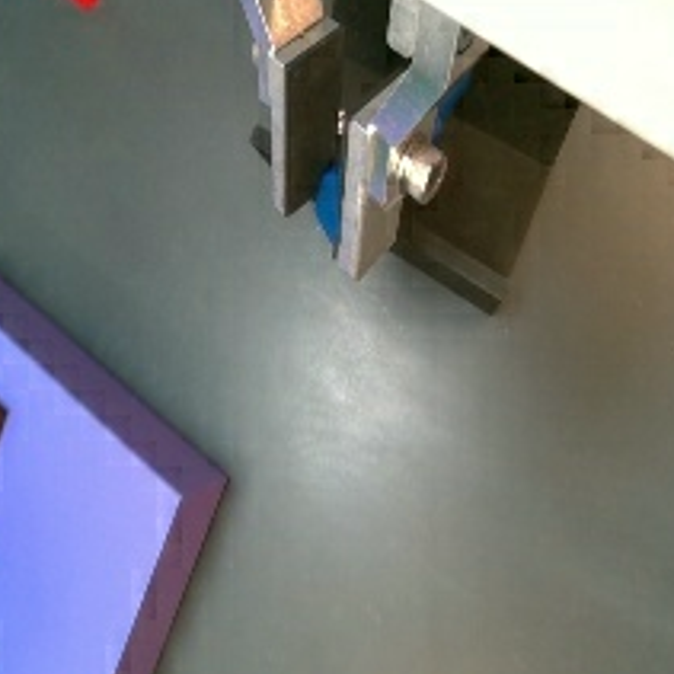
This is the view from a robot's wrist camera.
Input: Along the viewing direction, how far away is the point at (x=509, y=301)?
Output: Around 0.242m.
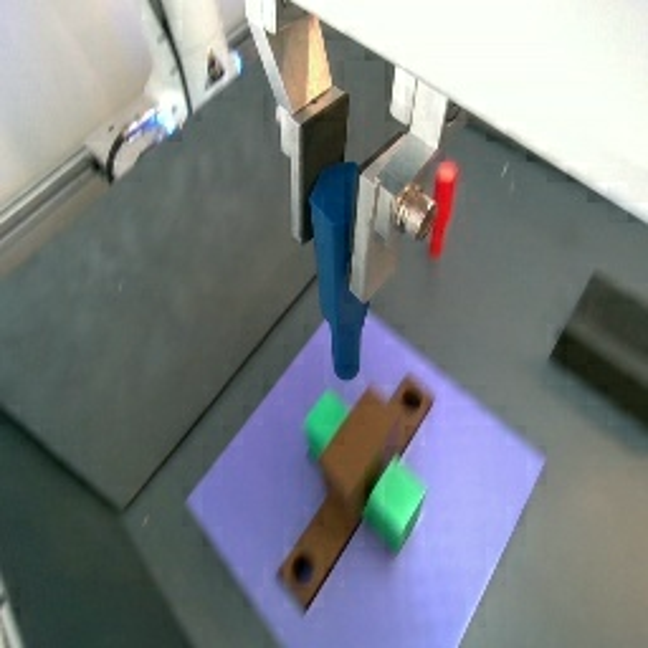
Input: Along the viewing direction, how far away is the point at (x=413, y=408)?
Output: Around 0.382m.
